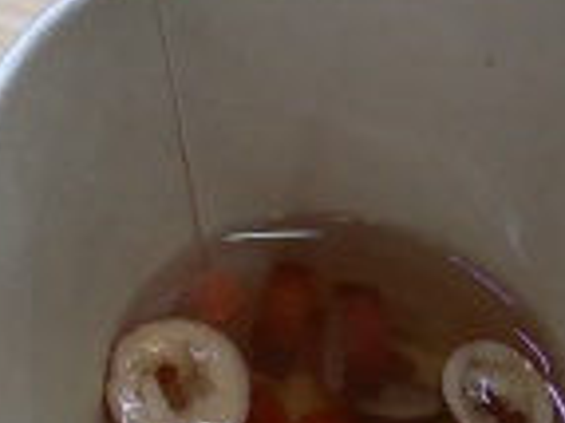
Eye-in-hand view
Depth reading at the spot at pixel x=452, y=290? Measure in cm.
13.7 cm.
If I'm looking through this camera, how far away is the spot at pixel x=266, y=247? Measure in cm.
14.2 cm.
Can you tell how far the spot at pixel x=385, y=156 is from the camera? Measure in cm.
13.1 cm.
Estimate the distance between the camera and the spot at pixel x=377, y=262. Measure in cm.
14.2 cm.
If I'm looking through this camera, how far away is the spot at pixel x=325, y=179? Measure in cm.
13.6 cm.
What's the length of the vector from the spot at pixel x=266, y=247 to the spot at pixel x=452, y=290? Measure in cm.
3.1 cm.
